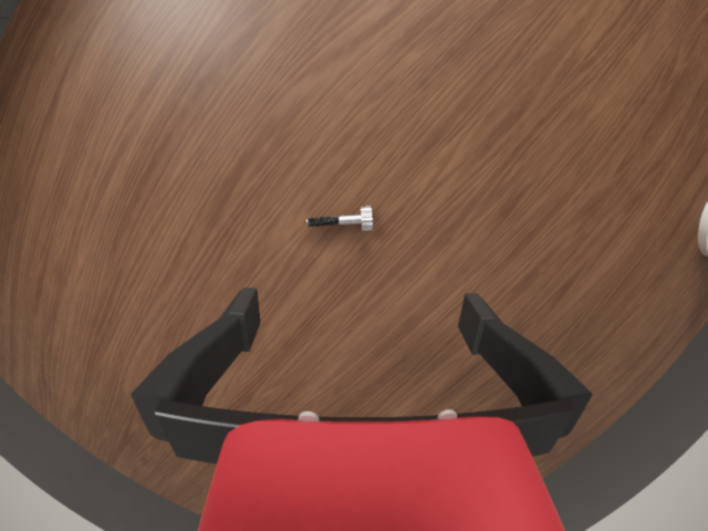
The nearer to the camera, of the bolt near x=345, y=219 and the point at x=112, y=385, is the bolt near x=345, y=219.
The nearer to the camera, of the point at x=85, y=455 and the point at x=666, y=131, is the point at x=666, y=131.
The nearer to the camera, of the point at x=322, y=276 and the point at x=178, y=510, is the point at x=322, y=276.
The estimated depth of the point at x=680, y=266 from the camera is 29 cm.
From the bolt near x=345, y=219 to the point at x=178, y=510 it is 258 cm.
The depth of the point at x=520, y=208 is 26 cm.
